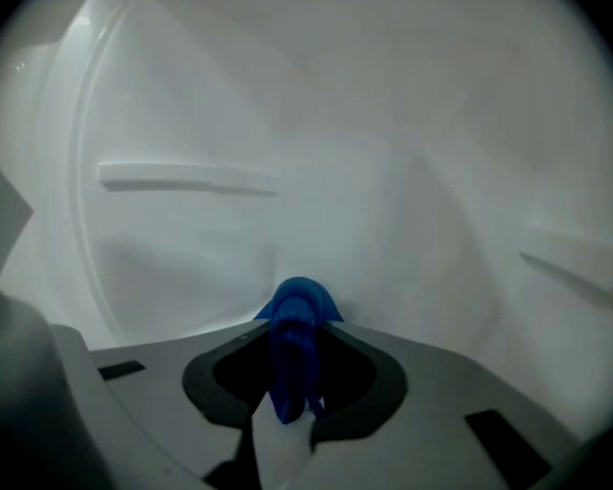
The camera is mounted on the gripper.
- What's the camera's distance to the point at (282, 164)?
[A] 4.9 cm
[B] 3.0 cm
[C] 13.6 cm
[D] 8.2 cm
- [C] 13.6 cm
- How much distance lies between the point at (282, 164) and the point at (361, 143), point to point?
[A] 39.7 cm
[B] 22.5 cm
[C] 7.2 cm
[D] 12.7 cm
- [C] 7.2 cm
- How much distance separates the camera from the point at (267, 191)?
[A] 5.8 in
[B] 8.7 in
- [A] 5.8 in
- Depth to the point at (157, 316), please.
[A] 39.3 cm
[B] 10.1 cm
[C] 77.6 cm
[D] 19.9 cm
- [B] 10.1 cm
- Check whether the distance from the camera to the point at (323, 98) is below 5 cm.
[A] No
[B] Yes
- [A] No
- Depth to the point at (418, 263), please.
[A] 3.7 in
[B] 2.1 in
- [A] 3.7 in
